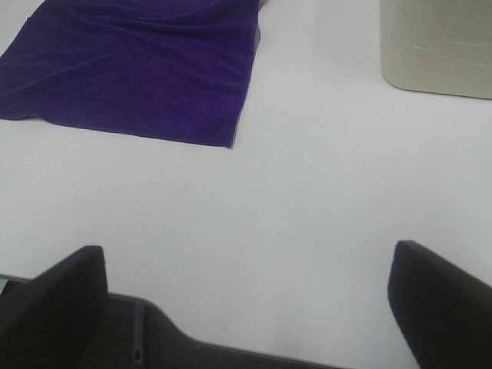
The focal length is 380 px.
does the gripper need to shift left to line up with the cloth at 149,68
Yes

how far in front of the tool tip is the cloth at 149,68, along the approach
40.1 centimeters

